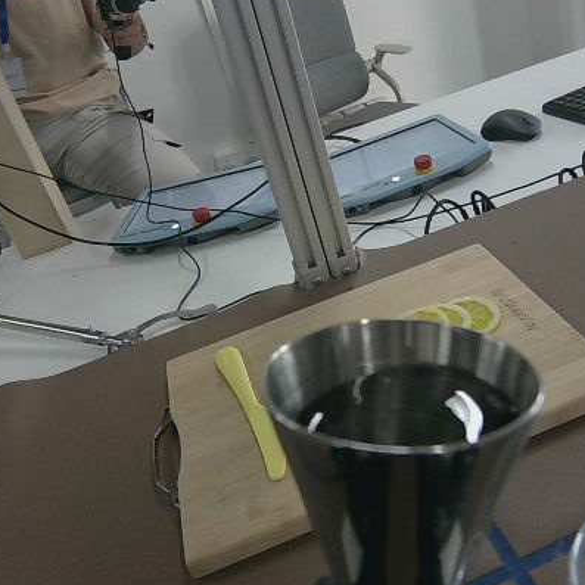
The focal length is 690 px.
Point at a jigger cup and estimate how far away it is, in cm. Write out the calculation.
Pixel: (400, 515)
Opposite edges: (288, 459), (515, 459)
Apparent span = 515 − 288 = 227 px
Actual span ≈ 6.2 cm
Distance = focal length × actual span / apparent span = 690 × 6.2 / 227 = 18.8 cm
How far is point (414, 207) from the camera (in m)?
1.047
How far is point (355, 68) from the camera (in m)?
2.477
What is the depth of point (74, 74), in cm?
161.2
